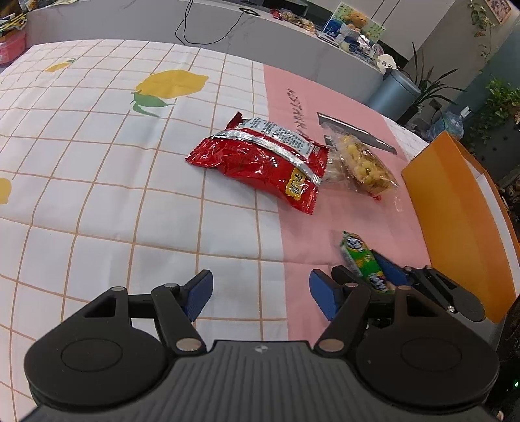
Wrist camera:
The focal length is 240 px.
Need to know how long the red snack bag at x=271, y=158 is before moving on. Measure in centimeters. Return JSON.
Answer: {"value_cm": 11.8}
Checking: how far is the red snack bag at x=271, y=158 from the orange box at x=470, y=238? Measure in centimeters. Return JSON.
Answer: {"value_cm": 27.9}
